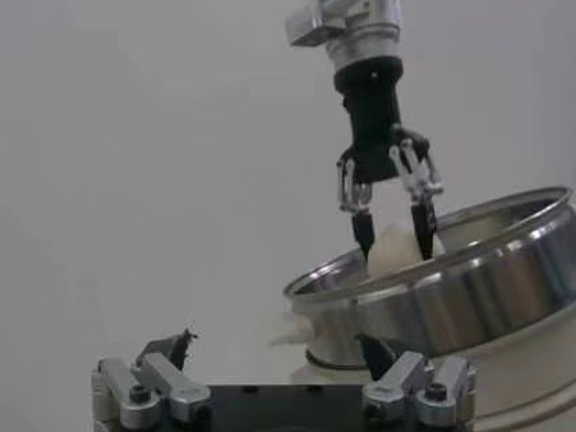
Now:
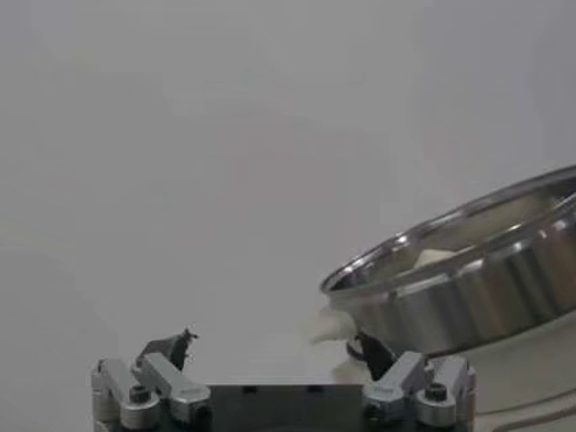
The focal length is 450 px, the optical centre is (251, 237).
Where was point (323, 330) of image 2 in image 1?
[282, 333]
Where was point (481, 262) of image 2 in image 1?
[439, 275]
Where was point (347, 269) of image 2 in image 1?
[313, 275]
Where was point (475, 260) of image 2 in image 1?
[434, 273]
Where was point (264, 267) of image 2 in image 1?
[235, 268]
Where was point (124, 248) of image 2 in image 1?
[95, 238]
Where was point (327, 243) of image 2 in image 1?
[299, 248]
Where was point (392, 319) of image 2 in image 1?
[351, 326]
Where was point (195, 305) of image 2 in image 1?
[162, 301]
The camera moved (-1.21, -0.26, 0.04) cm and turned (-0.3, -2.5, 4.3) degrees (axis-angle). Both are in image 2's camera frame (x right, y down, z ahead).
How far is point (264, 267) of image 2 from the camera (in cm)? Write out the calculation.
Match in image 1: (235, 268)
Lens distortion: small
With the camera's turn undone = (235, 268) rotated by (0.3, 2.5, -4.3) degrees = (257, 266)
Parallax in x = 257 - 264 = -7 px, too small to triangulate
Depth by eye: about 76.4 cm
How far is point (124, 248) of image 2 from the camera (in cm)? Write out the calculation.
Match in image 1: (95, 238)
Lens distortion: small
With the camera's turn undone = (95, 238) rotated by (0.3, 2.5, -4.3) degrees = (117, 246)
Parallax in x = 117 - 124 = -7 px, too small to triangulate
Depth by eye: about 73.5 cm
